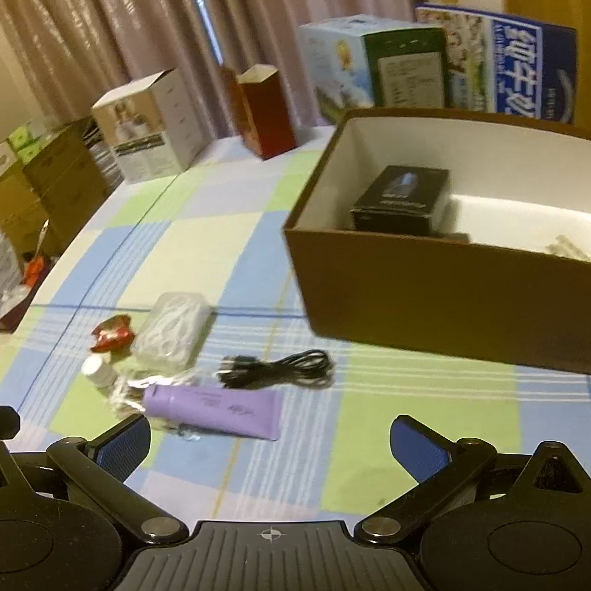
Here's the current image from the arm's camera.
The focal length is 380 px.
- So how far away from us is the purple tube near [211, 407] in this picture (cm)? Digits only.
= 29.1
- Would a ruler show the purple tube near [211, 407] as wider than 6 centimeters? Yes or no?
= no
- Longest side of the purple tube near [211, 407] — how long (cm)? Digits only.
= 11.2
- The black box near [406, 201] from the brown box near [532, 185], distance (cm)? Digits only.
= 19.3
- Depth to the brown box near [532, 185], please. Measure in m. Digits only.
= 0.350
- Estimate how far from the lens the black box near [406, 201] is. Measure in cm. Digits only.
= 33.1
